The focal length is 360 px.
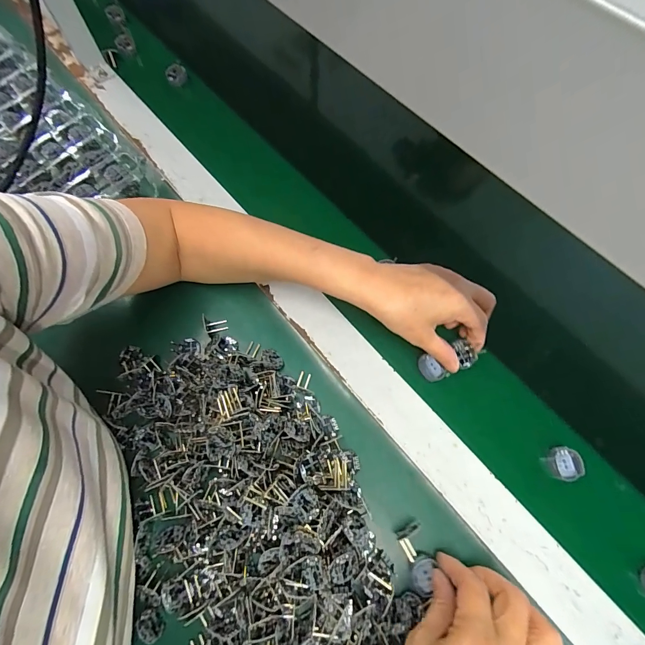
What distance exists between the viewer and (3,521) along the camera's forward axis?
0.21 metres

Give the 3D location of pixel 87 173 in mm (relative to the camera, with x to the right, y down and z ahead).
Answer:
(-285, -181, 431)

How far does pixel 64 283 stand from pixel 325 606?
0.31 metres

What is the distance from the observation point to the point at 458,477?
328 millimetres

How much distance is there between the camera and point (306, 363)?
36.8cm

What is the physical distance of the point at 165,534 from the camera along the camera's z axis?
30.9cm

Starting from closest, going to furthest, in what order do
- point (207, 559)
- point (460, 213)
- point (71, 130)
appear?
point (207, 559) → point (71, 130) → point (460, 213)

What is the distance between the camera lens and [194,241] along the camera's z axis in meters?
0.35

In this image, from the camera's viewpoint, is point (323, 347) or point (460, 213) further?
point (460, 213)

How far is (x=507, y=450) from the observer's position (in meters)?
0.36

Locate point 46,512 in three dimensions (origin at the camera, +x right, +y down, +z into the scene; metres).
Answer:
(-0.178, 0.123, 0.230)

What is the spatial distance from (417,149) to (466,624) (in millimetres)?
940

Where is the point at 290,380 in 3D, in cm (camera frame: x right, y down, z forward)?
(-3.2, 5.8, 35.9)

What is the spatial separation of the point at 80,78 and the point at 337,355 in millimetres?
558

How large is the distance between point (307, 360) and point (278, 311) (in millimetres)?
64

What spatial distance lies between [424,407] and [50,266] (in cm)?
33.2

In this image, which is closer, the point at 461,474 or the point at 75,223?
the point at 75,223

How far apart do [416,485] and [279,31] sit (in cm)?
85.8

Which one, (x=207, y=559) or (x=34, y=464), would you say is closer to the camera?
(x=34, y=464)

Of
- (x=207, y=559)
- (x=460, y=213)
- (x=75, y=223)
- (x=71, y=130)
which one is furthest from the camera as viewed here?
(x=460, y=213)

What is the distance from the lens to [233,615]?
11.10 inches

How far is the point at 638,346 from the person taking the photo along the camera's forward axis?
76.7 cm

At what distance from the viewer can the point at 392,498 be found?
0.33 meters
